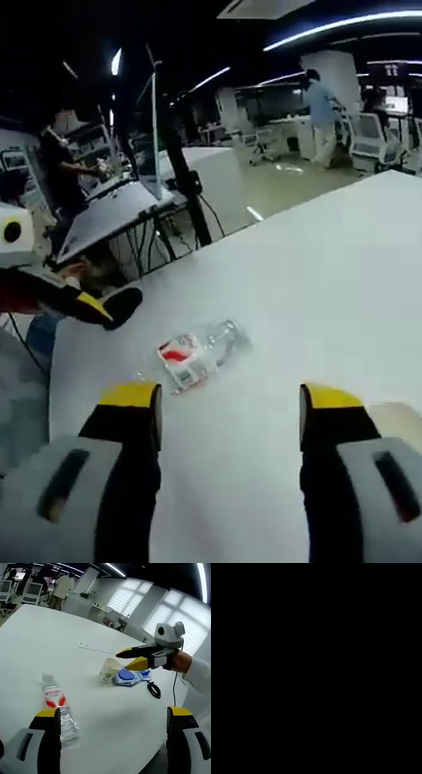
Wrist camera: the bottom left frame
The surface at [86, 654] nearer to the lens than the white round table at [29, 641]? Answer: nope
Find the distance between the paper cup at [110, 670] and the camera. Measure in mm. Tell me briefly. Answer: From the viewpoint of this photo, the paper cup at [110, 670] is 351 millimetres away.
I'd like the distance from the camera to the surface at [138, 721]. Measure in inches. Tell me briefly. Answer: The depth of the surface at [138, 721] is 12.5 inches.
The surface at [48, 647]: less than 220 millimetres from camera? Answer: nope
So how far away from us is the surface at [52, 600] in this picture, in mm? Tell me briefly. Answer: The camera sees the surface at [52, 600] at a depth of 1887 millimetres.
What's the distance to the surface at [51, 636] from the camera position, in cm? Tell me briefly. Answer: The camera sees the surface at [51, 636] at a depth of 43.3 centimetres.
